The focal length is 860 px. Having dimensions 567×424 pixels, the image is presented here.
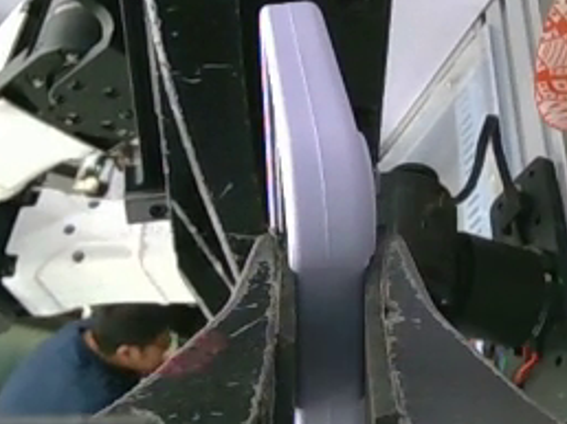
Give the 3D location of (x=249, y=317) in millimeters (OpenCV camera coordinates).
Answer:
(-4, 12, 105)

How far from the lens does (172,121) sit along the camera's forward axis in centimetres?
23.0

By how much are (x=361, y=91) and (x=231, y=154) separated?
0.037 meters

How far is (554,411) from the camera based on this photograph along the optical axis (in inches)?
19.36

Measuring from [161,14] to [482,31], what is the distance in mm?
583

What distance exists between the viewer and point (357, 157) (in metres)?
0.125

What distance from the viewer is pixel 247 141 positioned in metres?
0.213

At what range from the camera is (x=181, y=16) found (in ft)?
0.661

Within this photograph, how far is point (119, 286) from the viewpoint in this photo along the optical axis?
0.517 metres

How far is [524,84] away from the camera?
641 millimetres

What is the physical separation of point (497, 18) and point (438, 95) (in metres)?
0.107

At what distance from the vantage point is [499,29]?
2.314 ft

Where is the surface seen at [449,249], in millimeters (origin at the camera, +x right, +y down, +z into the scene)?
(96, 21, 495)

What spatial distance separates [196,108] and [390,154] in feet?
2.230

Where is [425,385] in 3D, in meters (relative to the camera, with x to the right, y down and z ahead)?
(0.014, 0.017, 0.085)

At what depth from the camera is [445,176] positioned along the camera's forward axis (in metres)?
0.737

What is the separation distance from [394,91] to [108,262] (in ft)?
1.382
